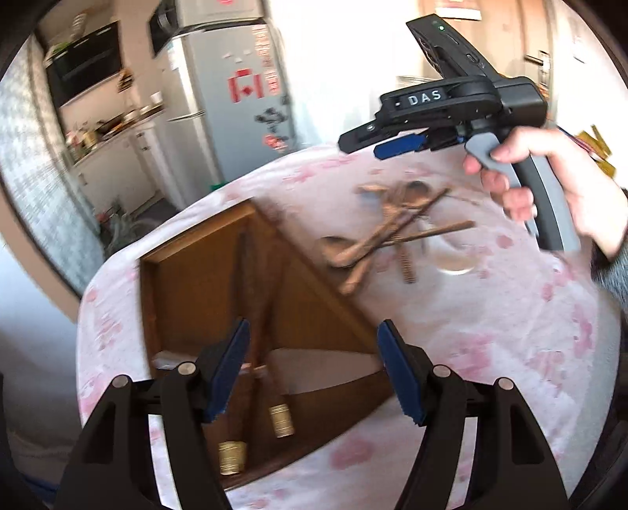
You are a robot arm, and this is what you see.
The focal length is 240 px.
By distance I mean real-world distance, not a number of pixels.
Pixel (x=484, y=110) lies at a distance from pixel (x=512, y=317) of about 18.1 cm.
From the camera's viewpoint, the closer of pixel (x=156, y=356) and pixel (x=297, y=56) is pixel (x=156, y=356).
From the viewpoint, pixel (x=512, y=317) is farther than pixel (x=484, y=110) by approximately 6.2 cm.
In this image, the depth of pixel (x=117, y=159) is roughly 129.1 cm.
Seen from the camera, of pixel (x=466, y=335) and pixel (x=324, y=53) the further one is pixel (x=324, y=53).
